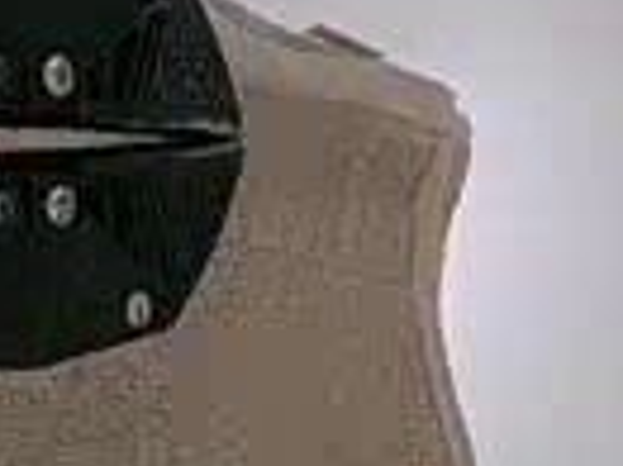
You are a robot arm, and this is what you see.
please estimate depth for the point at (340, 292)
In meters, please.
Roughly 0.315 m

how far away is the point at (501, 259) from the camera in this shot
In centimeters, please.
Roughly 41.8 cm

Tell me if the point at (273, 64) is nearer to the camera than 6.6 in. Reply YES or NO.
NO

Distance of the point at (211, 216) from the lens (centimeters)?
Roughly 20.1 cm

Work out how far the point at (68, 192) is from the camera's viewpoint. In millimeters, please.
Roughly 170 mm

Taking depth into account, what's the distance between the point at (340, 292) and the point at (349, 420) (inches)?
Roughly 1.5 in

